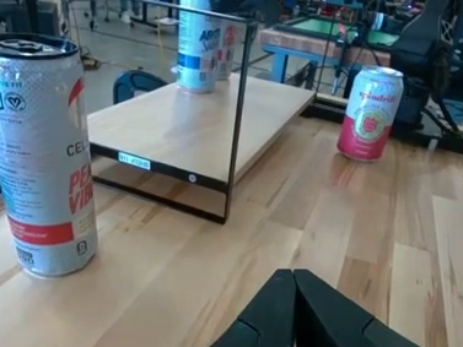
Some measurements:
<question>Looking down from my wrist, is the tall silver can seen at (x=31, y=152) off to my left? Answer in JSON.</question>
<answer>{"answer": true}</answer>
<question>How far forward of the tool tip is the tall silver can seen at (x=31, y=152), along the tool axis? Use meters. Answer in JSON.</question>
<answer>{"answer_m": 0.139}</answer>
